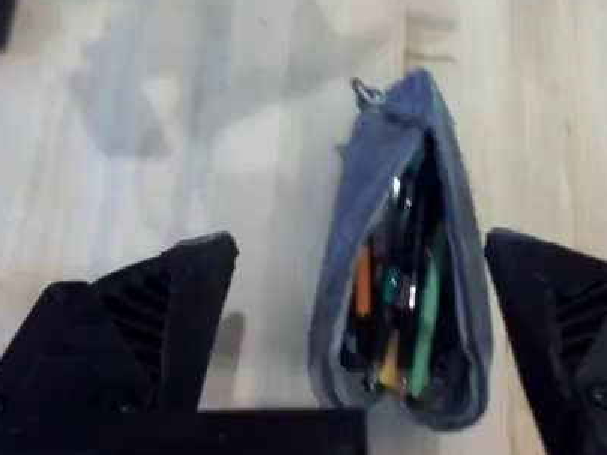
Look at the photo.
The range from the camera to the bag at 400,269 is 35.8 cm.
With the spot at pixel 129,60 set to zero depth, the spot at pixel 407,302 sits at -5.7 cm.
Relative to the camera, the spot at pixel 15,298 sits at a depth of 37.5 cm.
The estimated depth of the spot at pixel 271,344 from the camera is 38.2 cm.
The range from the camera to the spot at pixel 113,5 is 42.1 cm.
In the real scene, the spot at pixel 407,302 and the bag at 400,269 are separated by 2.2 cm, point to point.
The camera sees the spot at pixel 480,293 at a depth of 31.6 cm.
